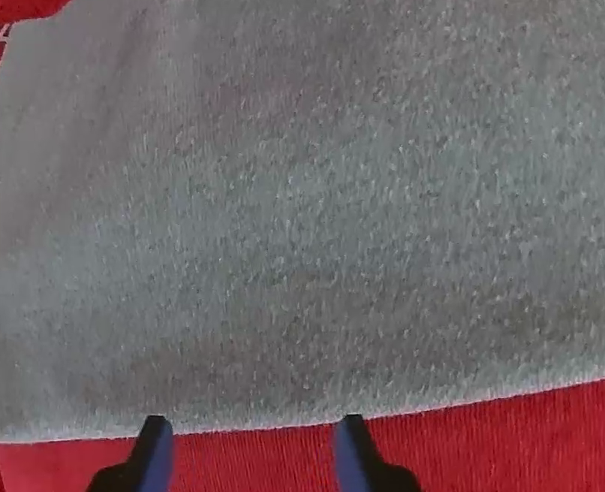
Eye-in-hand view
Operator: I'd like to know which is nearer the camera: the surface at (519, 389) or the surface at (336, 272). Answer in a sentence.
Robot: It looks like the surface at (519, 389) is nearer.
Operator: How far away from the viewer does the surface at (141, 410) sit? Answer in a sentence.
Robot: Its depth is about 17.0 cm.
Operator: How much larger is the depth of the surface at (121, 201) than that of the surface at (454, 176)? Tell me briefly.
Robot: By about 4.6 cm.
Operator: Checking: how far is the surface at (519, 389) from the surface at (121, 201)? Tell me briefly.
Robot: Around 16.1 cm.
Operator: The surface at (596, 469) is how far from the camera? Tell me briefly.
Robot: About 11.6 cm.
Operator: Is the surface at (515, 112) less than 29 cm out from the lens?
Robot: yep
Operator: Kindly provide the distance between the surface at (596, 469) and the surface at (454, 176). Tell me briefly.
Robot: Looks like 10.6 cm.
